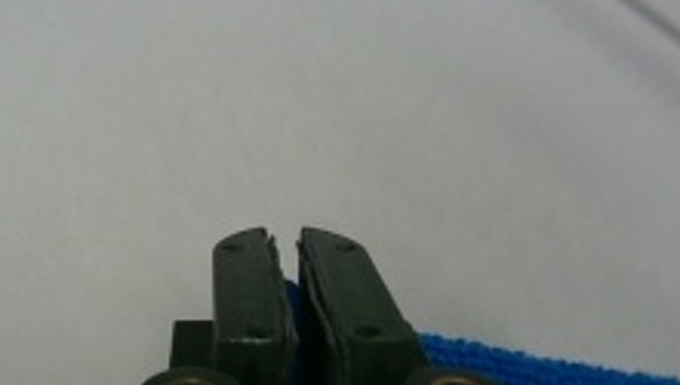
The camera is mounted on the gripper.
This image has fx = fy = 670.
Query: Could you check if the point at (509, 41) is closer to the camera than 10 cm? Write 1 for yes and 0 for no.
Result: 0
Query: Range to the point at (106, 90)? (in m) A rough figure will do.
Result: 0.16 m.
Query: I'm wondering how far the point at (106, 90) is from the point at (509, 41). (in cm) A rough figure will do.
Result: 10 cm.
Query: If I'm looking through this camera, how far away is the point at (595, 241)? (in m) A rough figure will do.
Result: 0.15 m.
